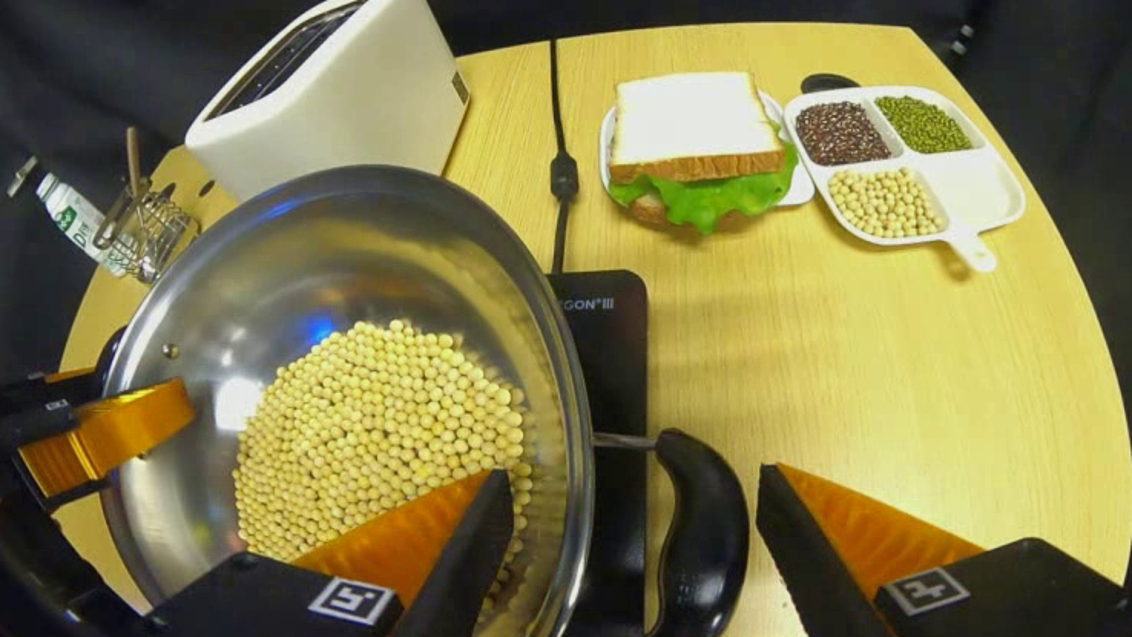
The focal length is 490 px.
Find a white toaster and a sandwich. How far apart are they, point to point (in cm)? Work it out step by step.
White toaster: at (350, 91), depth ≈ 25.1 cm
Sandwich: at (704, 157), depth ≈ 27.4 cm
Difference across the image ≈ 21.9 cm
Depth difference = 27.4 − 25.1 = 2.3 cm
Straight-line distance = √(difference across the image² + depth difference²) = √(21.9² + 2.3²) = 22.0 cm
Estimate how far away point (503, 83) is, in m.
0.457
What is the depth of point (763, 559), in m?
0.181
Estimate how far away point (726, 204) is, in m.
0.274
